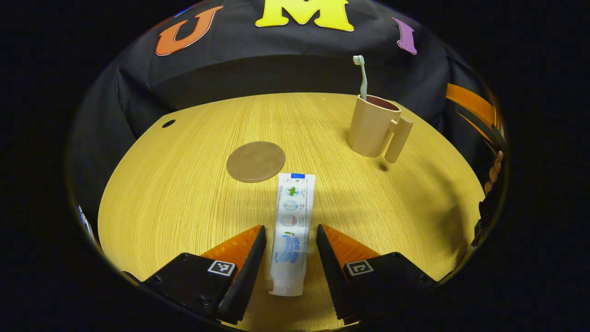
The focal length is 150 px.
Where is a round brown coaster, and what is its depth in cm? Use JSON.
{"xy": [256, 161], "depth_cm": 22.4}
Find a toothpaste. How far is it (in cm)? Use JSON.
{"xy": [292, 230], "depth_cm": 13.2}
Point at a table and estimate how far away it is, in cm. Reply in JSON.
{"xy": [184, 203], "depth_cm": 16.5}
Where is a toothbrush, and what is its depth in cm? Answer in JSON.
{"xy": [364, 90], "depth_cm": 17.7}
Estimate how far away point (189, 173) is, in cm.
20.3
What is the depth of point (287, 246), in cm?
12.2
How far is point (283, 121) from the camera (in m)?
0.317
